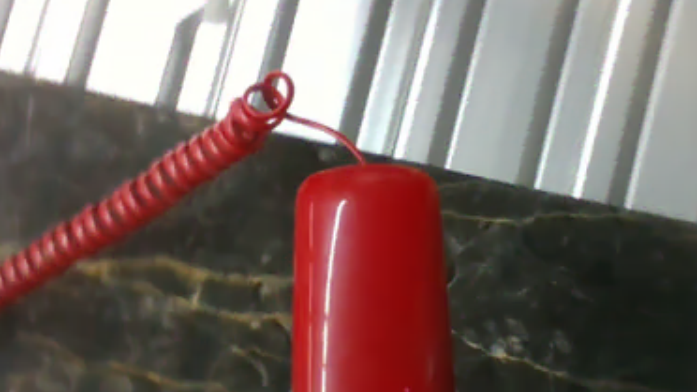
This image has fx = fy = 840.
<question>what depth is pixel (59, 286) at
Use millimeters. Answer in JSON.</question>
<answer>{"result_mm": 367}</answer>
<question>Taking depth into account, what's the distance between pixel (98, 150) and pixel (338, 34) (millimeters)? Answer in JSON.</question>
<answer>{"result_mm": 115}</answer>
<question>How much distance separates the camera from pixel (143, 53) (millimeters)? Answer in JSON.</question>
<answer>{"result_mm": 375}</answer>
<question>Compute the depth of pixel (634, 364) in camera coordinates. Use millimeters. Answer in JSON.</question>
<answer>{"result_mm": 354}</answer>
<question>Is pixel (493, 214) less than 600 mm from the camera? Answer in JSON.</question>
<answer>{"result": true}</answer>
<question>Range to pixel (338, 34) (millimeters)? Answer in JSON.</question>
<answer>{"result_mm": 373}</answer>
